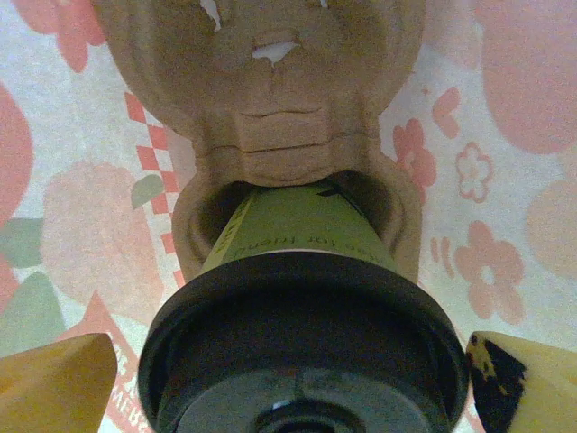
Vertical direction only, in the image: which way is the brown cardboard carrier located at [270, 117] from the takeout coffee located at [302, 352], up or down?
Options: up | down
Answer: up
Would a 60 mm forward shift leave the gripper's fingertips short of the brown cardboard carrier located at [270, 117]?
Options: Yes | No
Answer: Yes
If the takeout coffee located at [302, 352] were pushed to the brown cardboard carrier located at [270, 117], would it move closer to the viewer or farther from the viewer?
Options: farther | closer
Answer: farther
